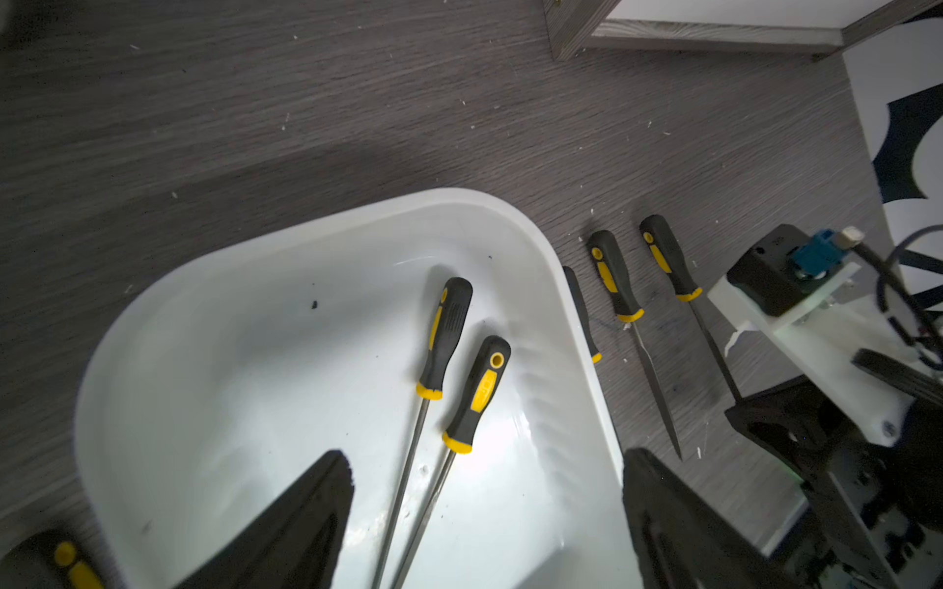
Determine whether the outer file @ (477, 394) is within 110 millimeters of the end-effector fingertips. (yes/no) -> yes
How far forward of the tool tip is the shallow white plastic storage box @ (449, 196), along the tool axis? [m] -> I'd say 0.061 meters.
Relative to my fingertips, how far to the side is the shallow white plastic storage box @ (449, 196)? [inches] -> Estimate: 0.5 inches left.
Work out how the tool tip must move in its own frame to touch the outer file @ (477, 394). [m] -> Shift 0.001 meters left, 0.041 meters down and 0.069 meters forward.
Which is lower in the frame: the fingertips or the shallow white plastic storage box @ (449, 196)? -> The fingertips are lower in the frame.
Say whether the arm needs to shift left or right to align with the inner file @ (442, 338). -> Confirmed: left.
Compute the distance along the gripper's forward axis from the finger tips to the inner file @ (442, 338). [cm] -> 7.4 centimeters ahead.
